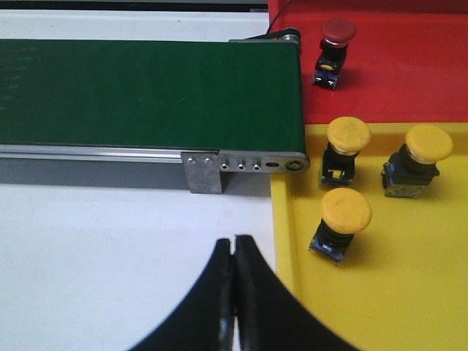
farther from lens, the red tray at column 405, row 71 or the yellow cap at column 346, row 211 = red tray
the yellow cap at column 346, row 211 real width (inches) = 1.4
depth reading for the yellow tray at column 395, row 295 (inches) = 12.1
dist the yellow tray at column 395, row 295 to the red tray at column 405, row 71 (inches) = 11.5
